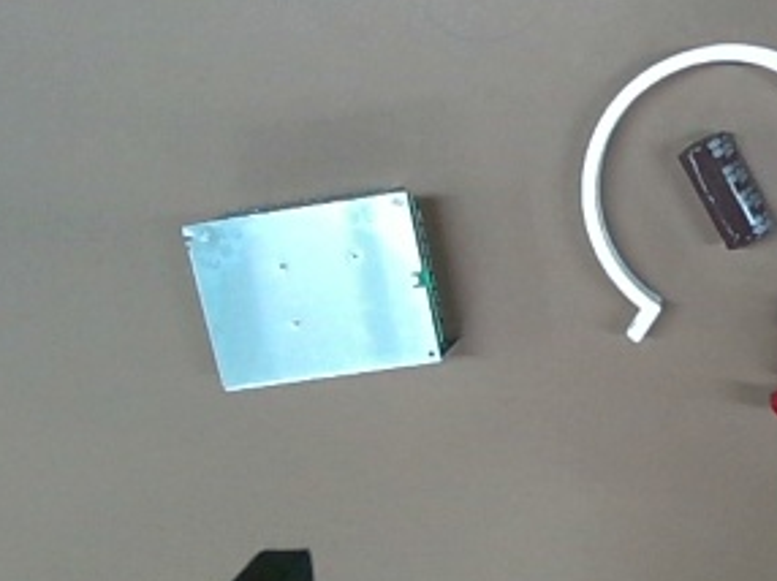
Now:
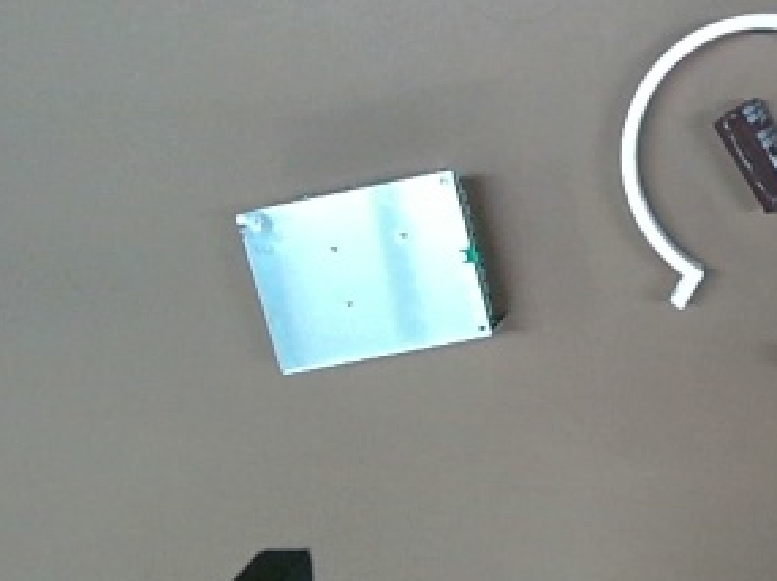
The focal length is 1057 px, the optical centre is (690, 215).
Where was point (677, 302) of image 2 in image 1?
[634, 335]
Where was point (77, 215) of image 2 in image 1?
[19, 217]
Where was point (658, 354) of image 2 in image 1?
[613, 386]
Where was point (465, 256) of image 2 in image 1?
[417, 280]
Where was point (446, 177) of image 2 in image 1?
[401, 198]
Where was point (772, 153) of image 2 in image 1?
[737, 188]
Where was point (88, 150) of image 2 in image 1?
[33, 151]
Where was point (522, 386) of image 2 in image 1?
[473, 413]
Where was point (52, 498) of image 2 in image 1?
out of view
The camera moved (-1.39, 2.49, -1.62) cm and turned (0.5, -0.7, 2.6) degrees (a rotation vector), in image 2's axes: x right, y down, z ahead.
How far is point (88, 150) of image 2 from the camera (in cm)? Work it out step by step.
In image 1: (33, 151)
Lens distortion: too large to triangulate
Depth ≈ 63.6 cm
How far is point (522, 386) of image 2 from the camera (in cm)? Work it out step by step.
In image 1: (473, 413)
Lens distortion: small
Corrected for the turn = (473, 413) rotated by (-0.5, 0.7, -2.6) degrees = (495, 431)
Disparity in y = 431 - 386 = 45 px
Pixels from centre = 431 - 215 = 216 px
Depth = (focal length · move down - pixels from centre · move ahead) / disparity = (1057 · 2.49 - 216 · (-1.62)) / 45 = (2631.93 - (-349.92)) / 45 = 2981.85 / 45 = 66.3 cm
